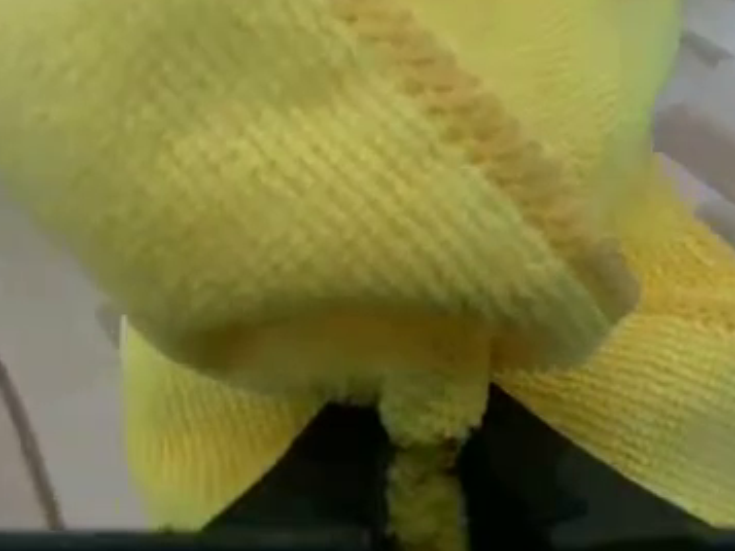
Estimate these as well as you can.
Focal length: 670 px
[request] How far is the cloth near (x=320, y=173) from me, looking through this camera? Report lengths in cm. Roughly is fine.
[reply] Roughly 7 cm.
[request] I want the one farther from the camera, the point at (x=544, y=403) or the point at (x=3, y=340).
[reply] The point at (x=3, y=340).
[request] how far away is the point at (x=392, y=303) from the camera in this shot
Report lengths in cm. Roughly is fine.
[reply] Roughly 7 cm.
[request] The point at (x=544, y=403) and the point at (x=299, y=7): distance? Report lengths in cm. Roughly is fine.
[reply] Roughly 6 cm.
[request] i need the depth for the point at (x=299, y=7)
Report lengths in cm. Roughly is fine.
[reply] Roughly 7 cm.
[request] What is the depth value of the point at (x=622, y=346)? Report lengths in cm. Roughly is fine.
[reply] Roughly 9 cm.
